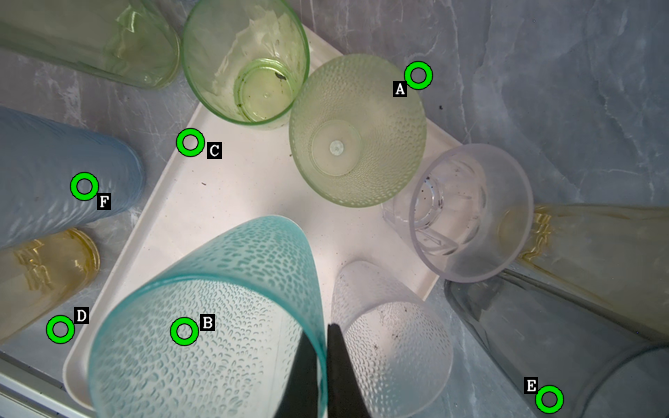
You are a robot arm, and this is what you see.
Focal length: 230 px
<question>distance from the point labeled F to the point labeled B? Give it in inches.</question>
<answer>4.8 inches</answer>
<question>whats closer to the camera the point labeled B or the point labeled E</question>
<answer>The point labeled B</answer>
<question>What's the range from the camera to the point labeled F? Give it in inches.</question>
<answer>6.0 inches</answer>
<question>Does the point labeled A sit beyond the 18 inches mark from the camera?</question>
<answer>Nope</answer>
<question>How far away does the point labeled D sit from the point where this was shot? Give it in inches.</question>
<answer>8.8 inches</answer>
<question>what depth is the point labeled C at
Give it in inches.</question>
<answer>8.3 inches</answer>
